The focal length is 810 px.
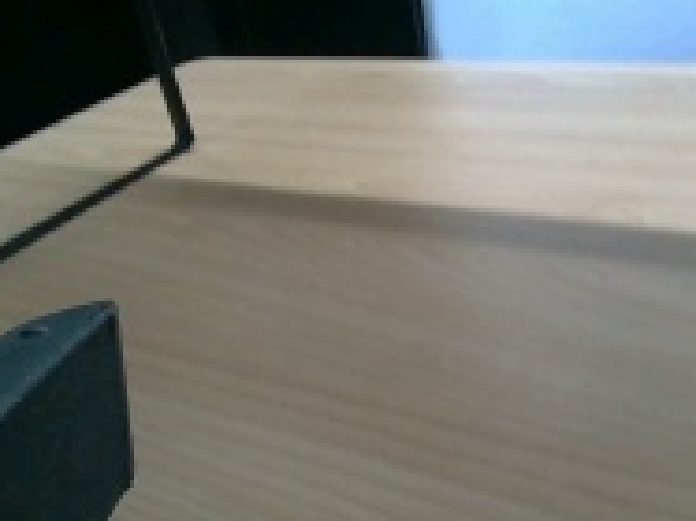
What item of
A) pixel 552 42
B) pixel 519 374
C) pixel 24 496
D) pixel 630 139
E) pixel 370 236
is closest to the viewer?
pixel 24 496

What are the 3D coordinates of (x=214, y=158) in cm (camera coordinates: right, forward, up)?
(-8.3, 51.8, 6.4)

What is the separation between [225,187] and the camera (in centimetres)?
47.3

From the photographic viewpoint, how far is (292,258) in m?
0.381

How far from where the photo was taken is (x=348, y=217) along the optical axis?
0.407 metres

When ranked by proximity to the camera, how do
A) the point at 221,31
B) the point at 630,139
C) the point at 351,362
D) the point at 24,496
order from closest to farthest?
the point at 24,496 < the point at 351,362 < the point at 630,139 < the point at 221,31

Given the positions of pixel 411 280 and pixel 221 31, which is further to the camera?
pixel 221 31

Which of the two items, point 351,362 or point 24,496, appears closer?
point 24,496

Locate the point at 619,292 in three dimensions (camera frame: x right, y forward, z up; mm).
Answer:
(105, 306, -12)

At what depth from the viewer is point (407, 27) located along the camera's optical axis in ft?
5.784

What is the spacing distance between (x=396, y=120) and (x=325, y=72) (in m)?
0.146

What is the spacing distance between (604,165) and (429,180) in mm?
90

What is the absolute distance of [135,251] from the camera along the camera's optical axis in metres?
0.418

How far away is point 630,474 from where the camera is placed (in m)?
0.226

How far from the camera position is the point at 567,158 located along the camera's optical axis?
422 millimetres

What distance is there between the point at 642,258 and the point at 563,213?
0.053m

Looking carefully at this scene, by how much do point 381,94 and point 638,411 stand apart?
366 millimetres

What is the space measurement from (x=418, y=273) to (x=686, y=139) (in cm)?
17.7

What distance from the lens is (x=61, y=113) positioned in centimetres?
148.3

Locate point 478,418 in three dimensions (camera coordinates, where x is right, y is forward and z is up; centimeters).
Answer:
(4.3, 25.9, -5.1)

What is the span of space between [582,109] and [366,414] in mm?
283

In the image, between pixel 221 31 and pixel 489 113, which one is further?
pixel 221 31

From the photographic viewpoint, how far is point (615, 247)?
336mm
